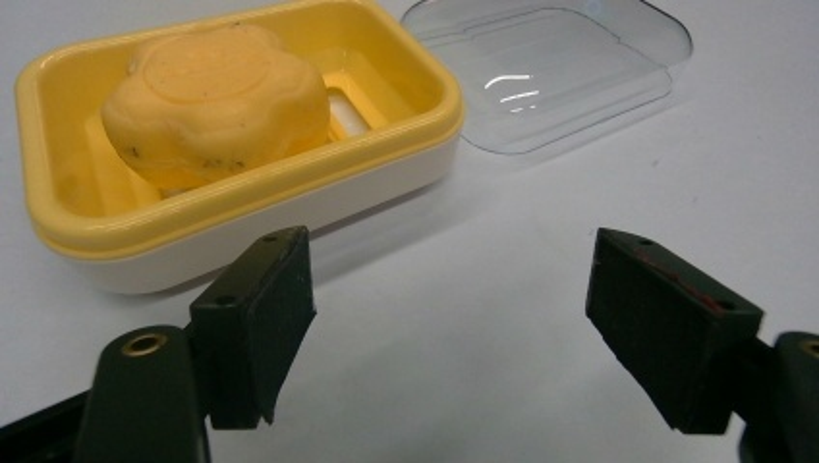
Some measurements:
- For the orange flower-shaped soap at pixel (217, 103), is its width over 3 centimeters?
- Yes.
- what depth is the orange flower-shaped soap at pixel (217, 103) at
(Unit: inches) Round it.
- 5 inches.
